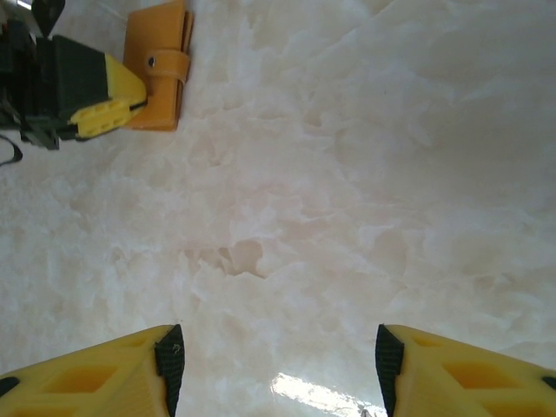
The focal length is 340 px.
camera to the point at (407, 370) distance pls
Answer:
about 7.2 cm
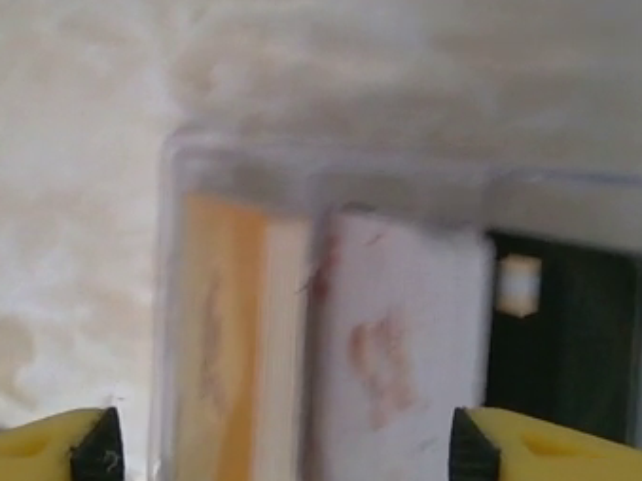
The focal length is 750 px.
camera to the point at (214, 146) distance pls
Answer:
about 21.2 cm
